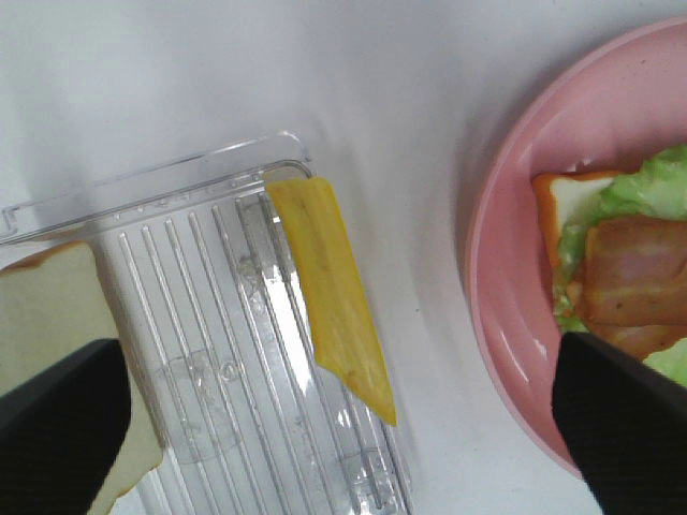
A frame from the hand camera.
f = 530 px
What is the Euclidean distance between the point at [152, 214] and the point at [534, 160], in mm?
approximately 174 mm

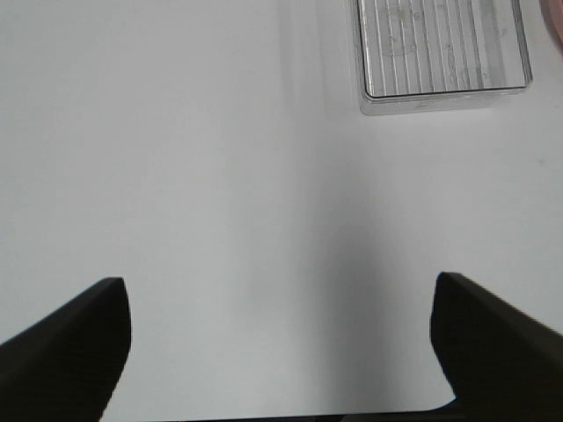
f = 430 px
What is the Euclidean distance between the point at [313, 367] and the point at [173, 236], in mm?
approximately 160 mm

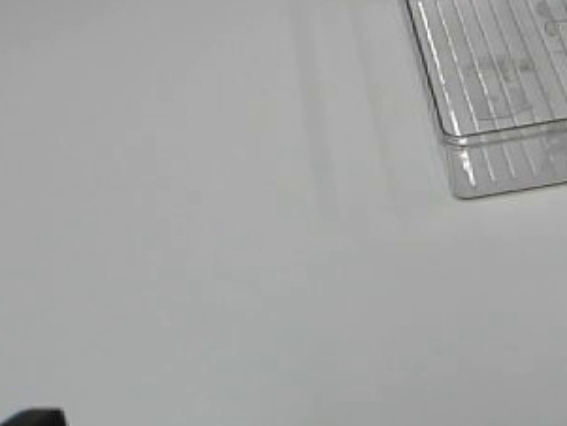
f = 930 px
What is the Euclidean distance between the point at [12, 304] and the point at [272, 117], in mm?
approximately 170 mm

